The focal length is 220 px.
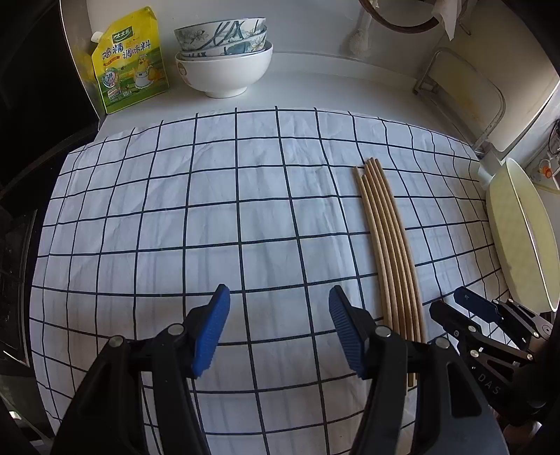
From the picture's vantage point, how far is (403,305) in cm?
15.6

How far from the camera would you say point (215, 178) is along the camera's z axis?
7.61 inches

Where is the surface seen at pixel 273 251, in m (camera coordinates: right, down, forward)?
(-0.005, 0.014, 0.170)

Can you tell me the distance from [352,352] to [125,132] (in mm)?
327

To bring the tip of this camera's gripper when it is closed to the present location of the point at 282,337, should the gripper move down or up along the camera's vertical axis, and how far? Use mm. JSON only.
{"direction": "down", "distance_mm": 40}

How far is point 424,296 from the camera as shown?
0.542ft

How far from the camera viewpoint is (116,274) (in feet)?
0.48

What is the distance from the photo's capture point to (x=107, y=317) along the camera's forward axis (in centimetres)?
13.1

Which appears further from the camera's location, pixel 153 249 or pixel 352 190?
pixel 352 190

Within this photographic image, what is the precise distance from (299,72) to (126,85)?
30.9 centimetres

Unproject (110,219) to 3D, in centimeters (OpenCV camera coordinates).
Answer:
(-17.0, -1.5, 16.6)

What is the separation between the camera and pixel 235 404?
0.389 feet

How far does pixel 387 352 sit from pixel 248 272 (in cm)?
11.9

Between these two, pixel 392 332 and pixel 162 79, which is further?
pixel 162 79

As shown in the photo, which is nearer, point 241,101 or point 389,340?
point 389,340

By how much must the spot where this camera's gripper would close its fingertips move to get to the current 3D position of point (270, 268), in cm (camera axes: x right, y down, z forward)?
(-0.7, -0.8, 3.4)

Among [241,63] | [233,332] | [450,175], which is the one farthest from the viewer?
[450,175]

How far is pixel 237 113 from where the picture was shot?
21.7cm

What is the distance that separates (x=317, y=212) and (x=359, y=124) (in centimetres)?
14.0

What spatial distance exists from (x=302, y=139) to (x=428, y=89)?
0.46 m

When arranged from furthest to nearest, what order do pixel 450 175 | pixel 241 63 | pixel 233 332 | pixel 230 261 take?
pixel 450 175
pixel 241 63
pixel 230 261
pixel 233 332

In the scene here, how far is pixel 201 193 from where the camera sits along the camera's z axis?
186mm

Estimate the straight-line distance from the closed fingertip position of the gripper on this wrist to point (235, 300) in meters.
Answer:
0.04

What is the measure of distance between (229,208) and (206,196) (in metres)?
0.03

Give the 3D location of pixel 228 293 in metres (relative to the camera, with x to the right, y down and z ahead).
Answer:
(-0.030, 0.034, 0.120)

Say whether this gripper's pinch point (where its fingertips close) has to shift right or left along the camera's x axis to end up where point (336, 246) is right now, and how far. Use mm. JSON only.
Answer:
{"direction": "right", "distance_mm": 49}

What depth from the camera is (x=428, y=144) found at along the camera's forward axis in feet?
0.79
